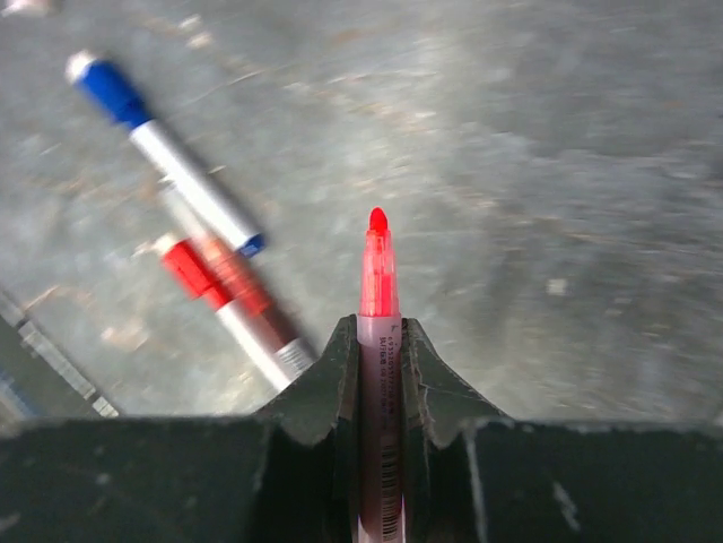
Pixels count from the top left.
nearest pick (point column 159, row 203, point column 67, row 236): Point column 159, row 203
point column 225, row 380 vs point column 418, row 103 depth delta: 8.0 centimetres
point column 711, row 370 distance to camera: 14.4 centimetres
